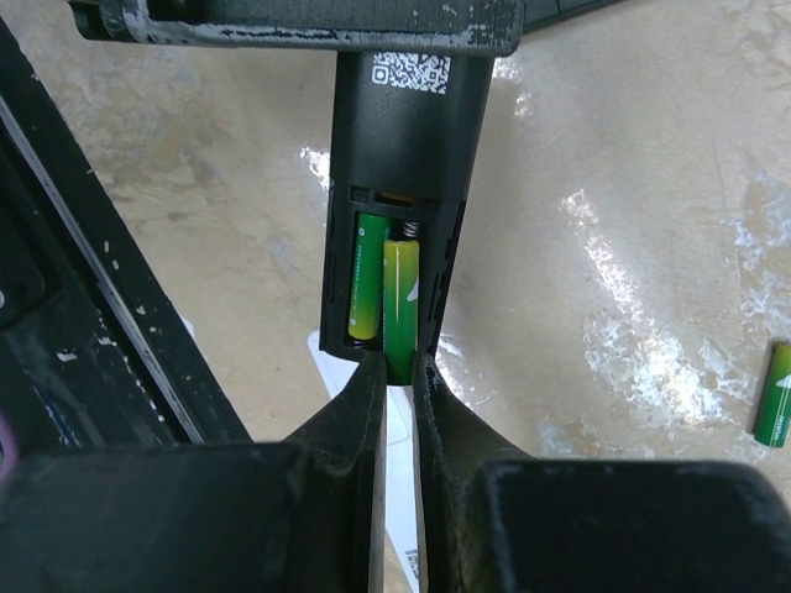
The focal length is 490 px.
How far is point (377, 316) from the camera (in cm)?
15.3
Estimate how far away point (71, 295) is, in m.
0.27
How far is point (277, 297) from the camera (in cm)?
24.6
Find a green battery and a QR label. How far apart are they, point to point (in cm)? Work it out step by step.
Green battery: pixel (402, 253), depth ≈ 13.3 cm
QR label: pixel (424, 73), depth ≈ 11.8 cm
Offset across the image ≈ 4.3 cm
Depth offset = 13.3 - 11.8 = 1.5 cm
Total distance = √(offset across the image² + depth offset²) = √(4.3² + 1.5²) = 4.6 cm
